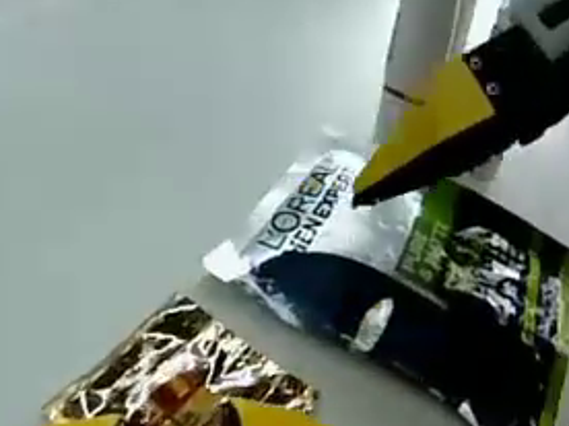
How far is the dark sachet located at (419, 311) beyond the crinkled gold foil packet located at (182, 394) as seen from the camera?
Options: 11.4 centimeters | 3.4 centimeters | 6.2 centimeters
3.4 centimeters
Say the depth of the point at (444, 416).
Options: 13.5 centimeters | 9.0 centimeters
13.5 centimeters
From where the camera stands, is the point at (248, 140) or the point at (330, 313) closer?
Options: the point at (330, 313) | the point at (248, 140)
the point at (330, 313)
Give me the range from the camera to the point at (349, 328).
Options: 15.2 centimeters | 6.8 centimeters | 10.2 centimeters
15.2 centimeters
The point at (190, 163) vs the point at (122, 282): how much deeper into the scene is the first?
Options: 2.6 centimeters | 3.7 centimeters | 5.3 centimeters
5.3 centimeters
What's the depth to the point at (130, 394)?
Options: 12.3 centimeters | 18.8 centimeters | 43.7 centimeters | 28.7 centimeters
12.3 centimeters
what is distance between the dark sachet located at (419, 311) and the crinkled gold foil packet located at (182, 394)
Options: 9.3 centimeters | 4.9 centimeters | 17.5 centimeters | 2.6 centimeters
9.3 centimeters
